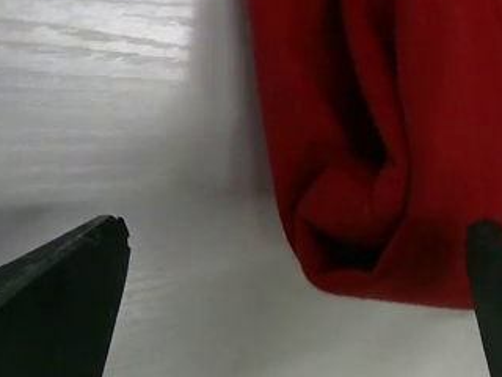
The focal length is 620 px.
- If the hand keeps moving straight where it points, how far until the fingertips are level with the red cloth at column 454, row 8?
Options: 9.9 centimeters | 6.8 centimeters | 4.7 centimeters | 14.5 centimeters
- 6.8 centimeters
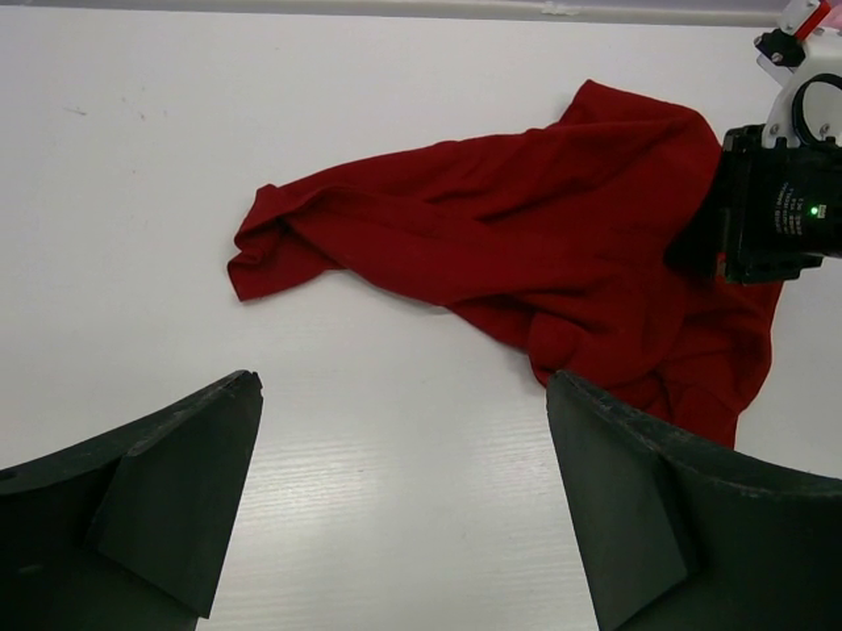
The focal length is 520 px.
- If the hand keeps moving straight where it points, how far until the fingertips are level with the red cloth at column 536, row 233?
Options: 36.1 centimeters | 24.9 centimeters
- 24.9 centimeters
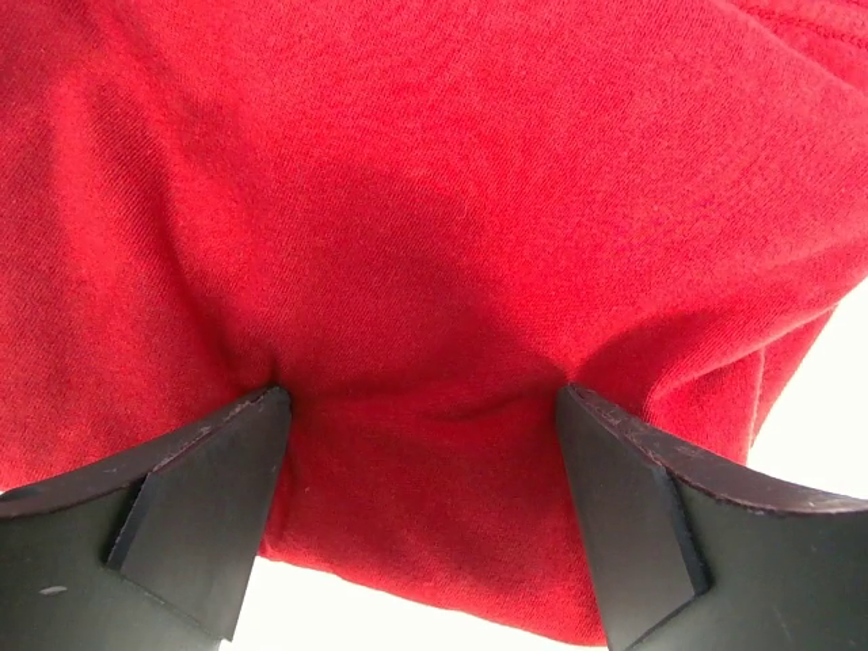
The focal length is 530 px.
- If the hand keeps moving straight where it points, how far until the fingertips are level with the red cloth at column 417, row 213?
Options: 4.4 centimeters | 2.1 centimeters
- 2.1 centimeters
